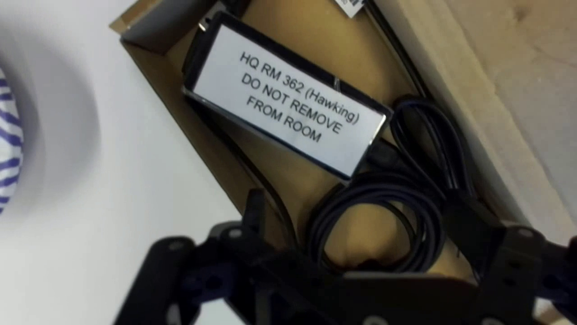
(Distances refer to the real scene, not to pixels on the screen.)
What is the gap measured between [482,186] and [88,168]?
0.253m

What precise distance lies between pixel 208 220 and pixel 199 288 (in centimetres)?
12.0

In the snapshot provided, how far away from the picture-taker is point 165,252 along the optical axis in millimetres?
103

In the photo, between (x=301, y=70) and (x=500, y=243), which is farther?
(x=301, y=70)

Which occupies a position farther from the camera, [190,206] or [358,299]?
[190,206]

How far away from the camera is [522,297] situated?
0.079 m

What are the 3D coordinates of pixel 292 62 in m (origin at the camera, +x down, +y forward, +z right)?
(-0.049, 0.161, 0.001)

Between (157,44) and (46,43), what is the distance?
83 millimetres

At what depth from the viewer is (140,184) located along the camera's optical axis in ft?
0.739

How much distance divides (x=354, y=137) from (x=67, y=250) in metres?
0.218

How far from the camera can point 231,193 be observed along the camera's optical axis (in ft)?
0.569

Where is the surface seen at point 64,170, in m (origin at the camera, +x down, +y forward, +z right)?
(0.005, 0.226, -0.154)

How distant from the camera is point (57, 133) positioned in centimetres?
22.1

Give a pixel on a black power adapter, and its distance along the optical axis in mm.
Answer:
(289, 99), 164 mm

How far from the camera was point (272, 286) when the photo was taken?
8.9 cm

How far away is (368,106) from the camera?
0.535 feet

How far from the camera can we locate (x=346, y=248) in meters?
0.224

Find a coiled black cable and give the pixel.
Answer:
(433,230)

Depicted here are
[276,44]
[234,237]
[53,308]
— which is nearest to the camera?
[234,237]
